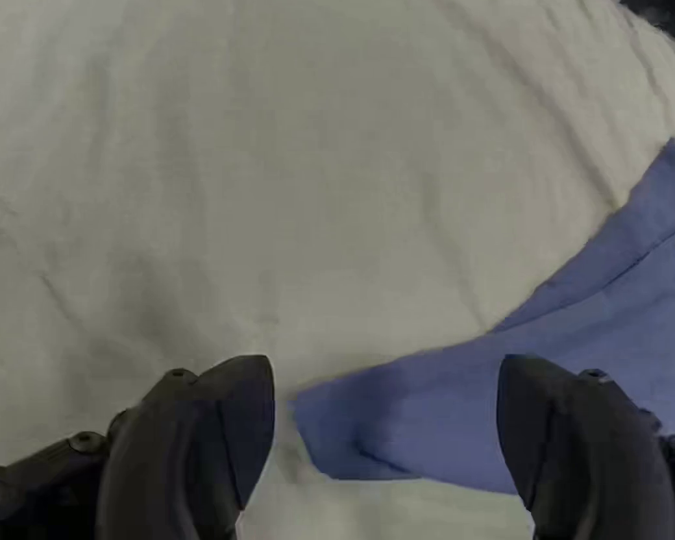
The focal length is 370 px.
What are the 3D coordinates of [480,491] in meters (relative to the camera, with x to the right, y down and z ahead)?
(0.065, 0.114, 0.157)

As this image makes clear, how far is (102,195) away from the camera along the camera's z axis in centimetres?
17.4

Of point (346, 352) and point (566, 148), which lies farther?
point (566, 148)

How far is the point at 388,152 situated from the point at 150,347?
0.547 ft

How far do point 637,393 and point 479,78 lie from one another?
0.866 feet

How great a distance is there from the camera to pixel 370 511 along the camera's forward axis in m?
0.15

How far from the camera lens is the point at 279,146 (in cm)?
20.1

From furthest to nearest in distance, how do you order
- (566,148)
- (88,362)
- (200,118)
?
(566,148), (200,118), (88,362)

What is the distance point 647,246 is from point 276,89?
0.988ft

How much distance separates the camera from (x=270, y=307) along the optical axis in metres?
0.17

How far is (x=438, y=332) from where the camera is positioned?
17.8 cm

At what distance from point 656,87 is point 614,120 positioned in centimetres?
19.9

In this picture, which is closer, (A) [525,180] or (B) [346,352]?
(B) [346,352]

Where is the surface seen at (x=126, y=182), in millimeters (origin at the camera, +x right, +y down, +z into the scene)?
(-116, -42, 179)

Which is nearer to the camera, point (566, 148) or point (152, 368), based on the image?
point (152, 368)

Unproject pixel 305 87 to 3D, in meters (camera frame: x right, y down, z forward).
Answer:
(-0.023, -0.117, 0.219)

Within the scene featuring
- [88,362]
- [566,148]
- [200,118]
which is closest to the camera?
[88,362]

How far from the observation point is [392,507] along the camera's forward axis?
0.491 feet

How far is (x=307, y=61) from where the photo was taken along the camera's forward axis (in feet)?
0.75

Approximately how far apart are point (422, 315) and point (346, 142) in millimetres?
108

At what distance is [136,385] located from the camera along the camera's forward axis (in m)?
0.15

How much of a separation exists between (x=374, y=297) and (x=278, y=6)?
0.25m

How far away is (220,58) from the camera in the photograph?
0.715 feet
